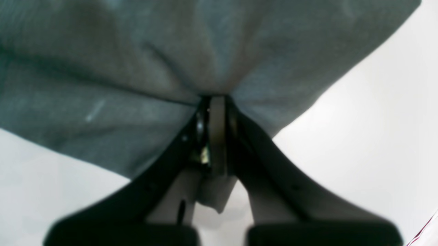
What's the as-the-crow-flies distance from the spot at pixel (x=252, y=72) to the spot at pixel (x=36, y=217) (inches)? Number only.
6.8
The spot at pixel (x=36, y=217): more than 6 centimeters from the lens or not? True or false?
True.
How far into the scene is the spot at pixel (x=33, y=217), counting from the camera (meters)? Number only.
0.125
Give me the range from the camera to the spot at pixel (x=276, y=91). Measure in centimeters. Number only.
11.9
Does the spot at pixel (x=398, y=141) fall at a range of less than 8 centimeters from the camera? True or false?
False.
